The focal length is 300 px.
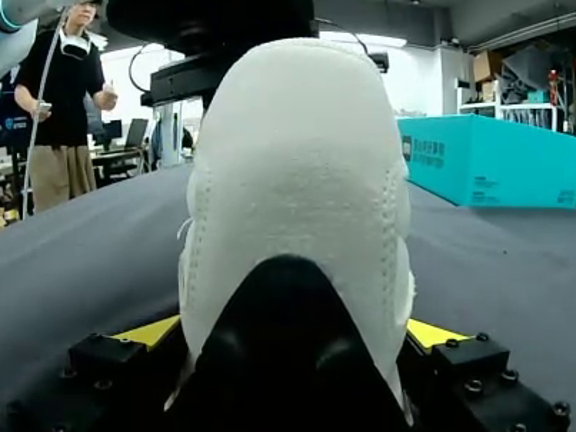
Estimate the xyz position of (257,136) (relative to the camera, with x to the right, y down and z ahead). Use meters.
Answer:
(-0.008, -0.020, 0.074)

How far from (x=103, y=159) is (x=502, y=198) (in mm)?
1977

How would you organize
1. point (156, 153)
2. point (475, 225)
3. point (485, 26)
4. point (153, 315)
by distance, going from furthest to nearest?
point (485, 26) → point (156, 153) → point (475, 225) → point (153, 315)

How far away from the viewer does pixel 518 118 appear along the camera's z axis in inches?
109.35

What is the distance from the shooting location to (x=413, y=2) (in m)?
3.92

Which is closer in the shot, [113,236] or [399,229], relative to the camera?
[399,229]

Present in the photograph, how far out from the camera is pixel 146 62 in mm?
4380

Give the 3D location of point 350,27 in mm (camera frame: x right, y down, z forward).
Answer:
(1053, -3162, 4274)

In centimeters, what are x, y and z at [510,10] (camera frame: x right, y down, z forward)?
(295.9, -271.8, 243.7)

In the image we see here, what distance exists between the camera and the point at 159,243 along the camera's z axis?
261mm

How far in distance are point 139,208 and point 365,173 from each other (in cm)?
38.9

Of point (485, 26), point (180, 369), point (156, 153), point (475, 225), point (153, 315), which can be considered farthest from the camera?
point (485, 26)

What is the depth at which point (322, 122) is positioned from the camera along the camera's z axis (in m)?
0.07

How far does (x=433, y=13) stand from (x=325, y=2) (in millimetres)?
1996

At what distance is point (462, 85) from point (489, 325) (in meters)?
5.55

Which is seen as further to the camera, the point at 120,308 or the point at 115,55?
the point at 115,55

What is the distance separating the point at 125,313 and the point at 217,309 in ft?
0.37

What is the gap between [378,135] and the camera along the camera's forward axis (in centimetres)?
7.6

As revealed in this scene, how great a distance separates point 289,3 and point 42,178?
4.973 feet

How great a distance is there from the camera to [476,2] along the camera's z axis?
3041mm

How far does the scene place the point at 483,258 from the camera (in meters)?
0.22

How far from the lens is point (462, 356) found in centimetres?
6.6

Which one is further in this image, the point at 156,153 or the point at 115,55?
the point at 115,55
